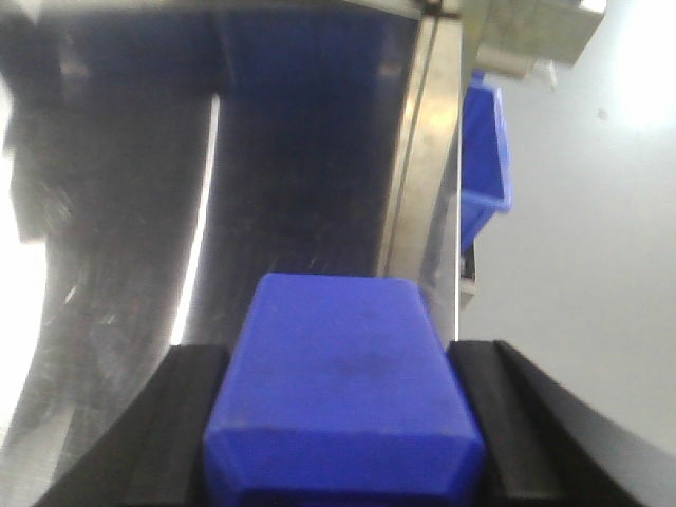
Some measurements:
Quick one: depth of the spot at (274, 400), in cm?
7.9
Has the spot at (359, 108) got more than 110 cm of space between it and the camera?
No
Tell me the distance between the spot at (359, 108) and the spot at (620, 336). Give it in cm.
113.8
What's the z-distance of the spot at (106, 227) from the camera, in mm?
348
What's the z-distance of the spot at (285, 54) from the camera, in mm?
499
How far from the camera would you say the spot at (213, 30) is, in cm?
51.8
